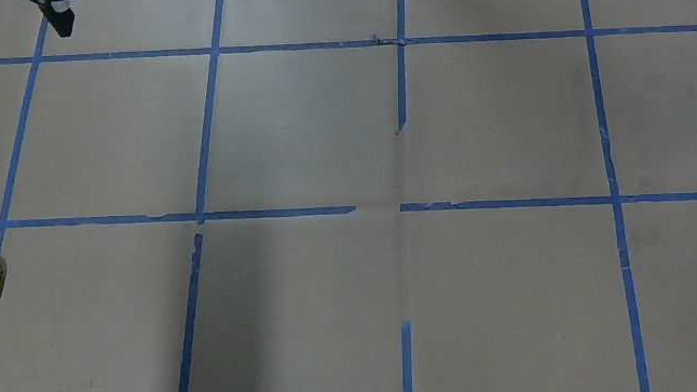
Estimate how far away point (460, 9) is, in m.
0.996
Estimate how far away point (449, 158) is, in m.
0.905
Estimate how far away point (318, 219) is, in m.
0.883
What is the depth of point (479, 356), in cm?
80.6
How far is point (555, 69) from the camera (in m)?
0.950
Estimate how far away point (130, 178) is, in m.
0.922
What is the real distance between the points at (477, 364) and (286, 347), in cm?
20.8
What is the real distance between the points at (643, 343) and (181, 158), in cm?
58.2
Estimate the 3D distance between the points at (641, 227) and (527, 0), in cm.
34.3
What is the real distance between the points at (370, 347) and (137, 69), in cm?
48.7
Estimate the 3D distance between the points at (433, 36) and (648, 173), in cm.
32.4
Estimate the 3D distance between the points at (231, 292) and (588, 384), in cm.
40.3
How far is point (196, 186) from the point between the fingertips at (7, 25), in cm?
36.8
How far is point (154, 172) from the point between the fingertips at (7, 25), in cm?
37.2
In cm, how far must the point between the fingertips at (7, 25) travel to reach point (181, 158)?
37.8
